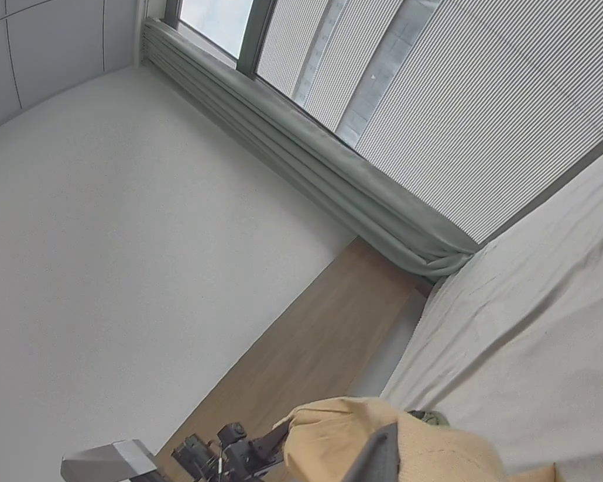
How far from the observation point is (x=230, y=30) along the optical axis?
1.736 metres

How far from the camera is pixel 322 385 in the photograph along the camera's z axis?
107.4 cm

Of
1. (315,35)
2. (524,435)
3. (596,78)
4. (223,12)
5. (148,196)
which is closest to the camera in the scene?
(524,435)

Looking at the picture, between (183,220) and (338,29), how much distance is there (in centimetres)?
110.1

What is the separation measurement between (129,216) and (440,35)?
151.2cm

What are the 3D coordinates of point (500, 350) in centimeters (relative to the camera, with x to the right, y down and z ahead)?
(41.9, 23.9, 52.9)

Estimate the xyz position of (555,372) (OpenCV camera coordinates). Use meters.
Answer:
(0.389, 0.209, 0.333)

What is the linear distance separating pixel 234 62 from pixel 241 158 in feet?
2.108

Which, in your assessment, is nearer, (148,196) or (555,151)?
(555,151)

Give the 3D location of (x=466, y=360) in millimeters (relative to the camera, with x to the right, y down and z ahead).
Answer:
(394, 299, 634)

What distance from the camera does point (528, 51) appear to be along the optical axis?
78.7 centimetres

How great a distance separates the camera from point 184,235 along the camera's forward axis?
1.392 meters

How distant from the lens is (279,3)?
137.8 cm

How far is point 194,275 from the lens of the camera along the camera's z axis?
129.1cm

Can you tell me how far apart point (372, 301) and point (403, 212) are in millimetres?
434

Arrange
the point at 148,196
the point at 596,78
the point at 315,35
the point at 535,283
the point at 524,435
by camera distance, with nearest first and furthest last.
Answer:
the point at 524,435, the point at 535,283, the point at 596,78, the point at 315,35, the point at 148,196

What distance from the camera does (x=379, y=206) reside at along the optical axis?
1.390m

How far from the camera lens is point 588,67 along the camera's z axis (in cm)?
65.9

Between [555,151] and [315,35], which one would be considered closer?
[555,151]

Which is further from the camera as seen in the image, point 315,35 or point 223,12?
point 223,12

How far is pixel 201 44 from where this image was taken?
1.858 meters

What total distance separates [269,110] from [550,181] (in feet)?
4.434

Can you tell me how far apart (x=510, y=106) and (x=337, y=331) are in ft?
3.763
